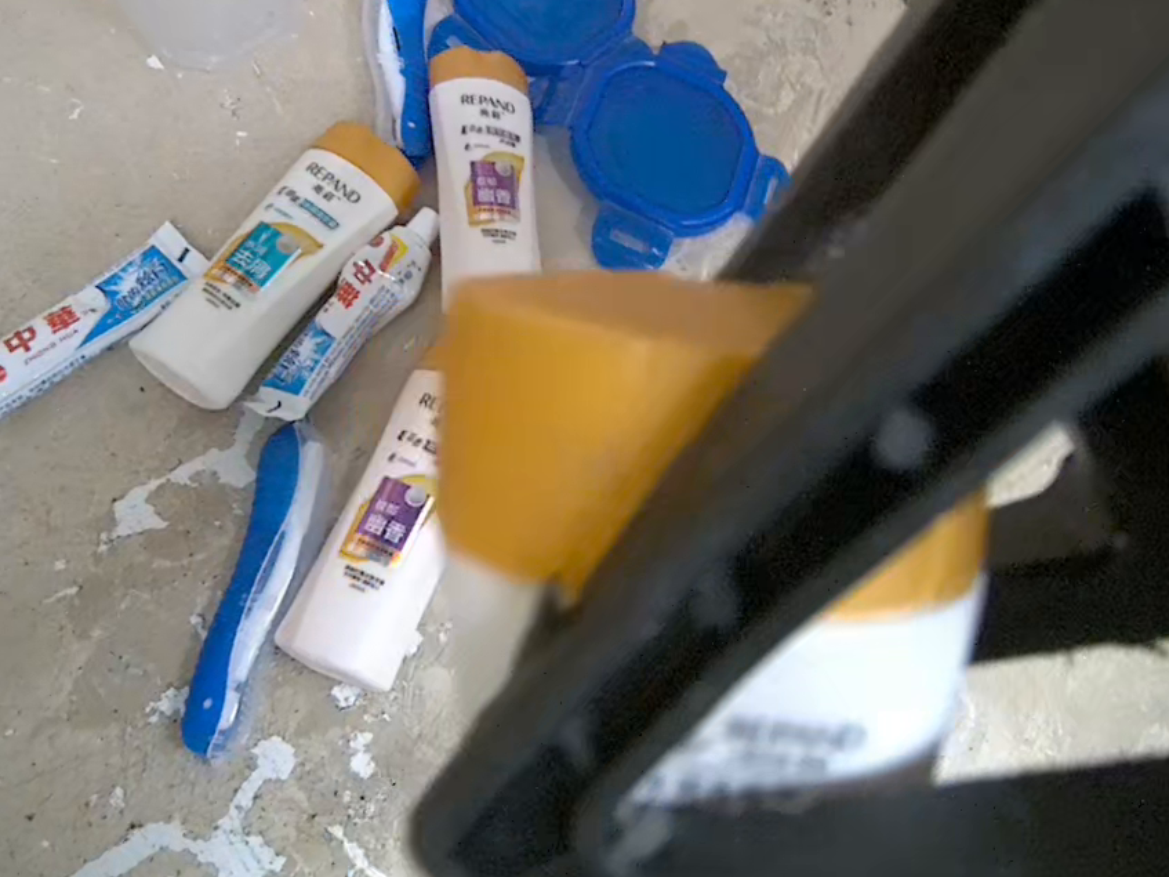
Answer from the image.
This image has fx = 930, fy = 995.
The physical length of the white bottle at pixel column 347, row 184 comes to roughly 4.7 inches.
The distance between the lens and the white bottle at pixel column 347, row 184 is 13.9 inches.
